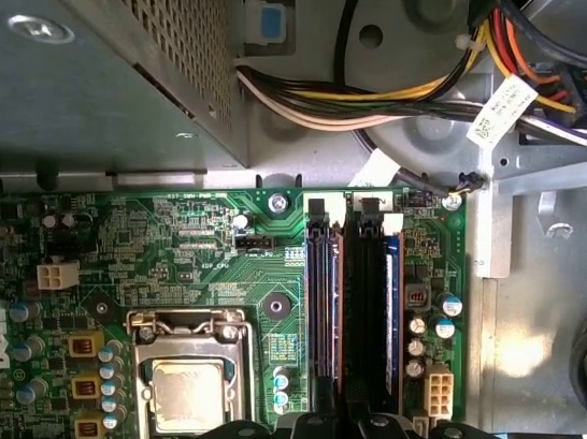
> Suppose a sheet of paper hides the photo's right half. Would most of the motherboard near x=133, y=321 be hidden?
no
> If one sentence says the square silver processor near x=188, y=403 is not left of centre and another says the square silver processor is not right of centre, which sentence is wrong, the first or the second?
the first
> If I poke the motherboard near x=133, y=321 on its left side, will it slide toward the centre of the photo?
yes
